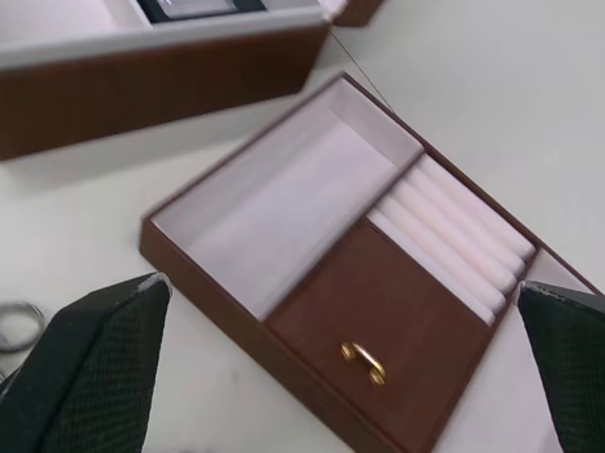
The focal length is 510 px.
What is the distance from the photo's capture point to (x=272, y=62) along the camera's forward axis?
0.270 m

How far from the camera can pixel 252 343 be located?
0.215m

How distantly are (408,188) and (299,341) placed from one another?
0.109m

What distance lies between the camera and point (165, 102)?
0.818ft

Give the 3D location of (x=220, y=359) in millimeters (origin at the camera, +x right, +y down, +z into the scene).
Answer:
(-35, 57, 217)

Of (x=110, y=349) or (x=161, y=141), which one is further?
(x=161, y=141)

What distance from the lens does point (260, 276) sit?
24.4 centimetres

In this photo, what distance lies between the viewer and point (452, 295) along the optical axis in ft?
0.801

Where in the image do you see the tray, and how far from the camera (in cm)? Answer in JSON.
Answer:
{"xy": [281, 203], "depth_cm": 26.8}

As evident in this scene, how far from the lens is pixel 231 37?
239mm

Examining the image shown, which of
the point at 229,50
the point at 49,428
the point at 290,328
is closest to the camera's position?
the point at 49,428

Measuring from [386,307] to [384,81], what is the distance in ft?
0.597

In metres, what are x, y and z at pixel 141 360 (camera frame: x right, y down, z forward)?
(-0.027, 0.023, 0.086)

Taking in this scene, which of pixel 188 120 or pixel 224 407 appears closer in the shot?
pixel 224 407

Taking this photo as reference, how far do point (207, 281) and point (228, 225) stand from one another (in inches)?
1.75

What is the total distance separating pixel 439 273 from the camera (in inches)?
9.80

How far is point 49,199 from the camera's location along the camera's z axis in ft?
0.739

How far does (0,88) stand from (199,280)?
0.104 meters
